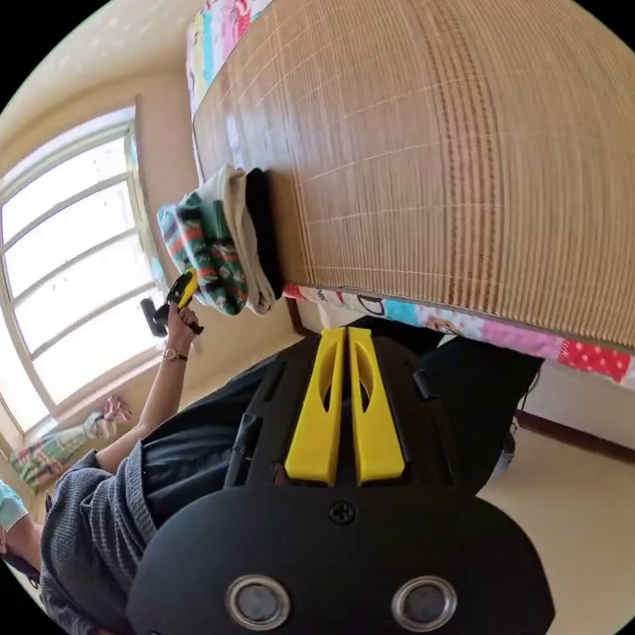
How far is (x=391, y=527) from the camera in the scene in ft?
0.12

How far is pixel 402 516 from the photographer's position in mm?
38

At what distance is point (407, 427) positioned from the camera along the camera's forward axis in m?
0.07

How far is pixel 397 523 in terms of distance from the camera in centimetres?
3.7

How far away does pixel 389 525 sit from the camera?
0.120 ft
